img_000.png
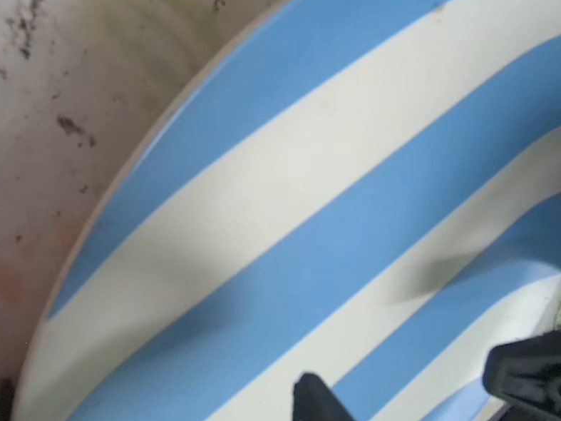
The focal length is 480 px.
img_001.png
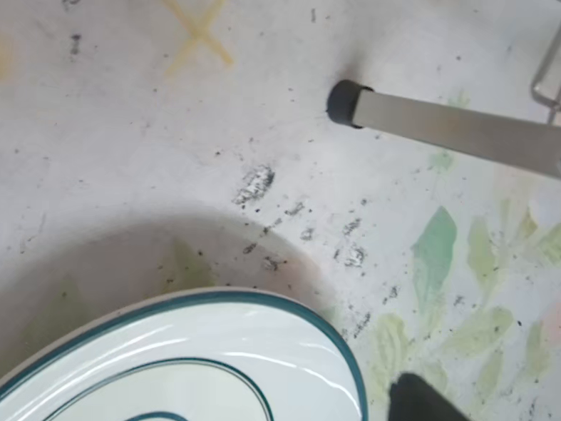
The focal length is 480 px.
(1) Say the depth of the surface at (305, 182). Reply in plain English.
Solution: I'd estimate 197 millimetres.
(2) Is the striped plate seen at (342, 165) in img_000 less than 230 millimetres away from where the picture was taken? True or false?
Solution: True
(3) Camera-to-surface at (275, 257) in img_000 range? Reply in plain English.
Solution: Approximately 124 millimetres.
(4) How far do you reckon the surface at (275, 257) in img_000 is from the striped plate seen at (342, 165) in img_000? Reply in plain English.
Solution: Around 27 millimetres.
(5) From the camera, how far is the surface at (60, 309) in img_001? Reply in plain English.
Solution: Looks like 150 millimetres.
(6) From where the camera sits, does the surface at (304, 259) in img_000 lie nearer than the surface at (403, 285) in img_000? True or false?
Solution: True
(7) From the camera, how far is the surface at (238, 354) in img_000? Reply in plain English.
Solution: Roughly 130 millimetres from the viewpoint.
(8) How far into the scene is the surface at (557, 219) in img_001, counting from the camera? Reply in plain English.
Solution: It's 335 millimetres away.
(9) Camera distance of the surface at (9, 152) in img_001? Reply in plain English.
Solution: Close to 121 millimetres.
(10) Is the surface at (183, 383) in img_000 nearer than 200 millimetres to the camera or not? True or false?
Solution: True
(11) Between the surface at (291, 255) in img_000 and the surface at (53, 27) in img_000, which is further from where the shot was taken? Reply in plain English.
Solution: Farther: the surface at (291, 255) in img_000
